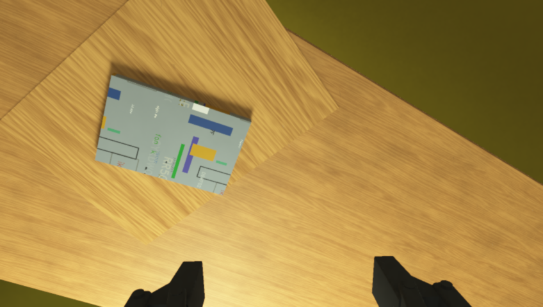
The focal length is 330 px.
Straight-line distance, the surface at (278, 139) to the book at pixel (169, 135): 147 millimeters.
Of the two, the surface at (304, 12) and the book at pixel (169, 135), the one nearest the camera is the book at pixel (169, 135).
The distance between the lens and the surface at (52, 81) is 394 millimeters.
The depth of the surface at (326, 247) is 551 millimeters.
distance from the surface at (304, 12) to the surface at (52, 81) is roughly 1015 millimeters
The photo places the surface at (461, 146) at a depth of 487 millimeters.
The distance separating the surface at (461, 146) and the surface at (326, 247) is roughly 264 millimeters.
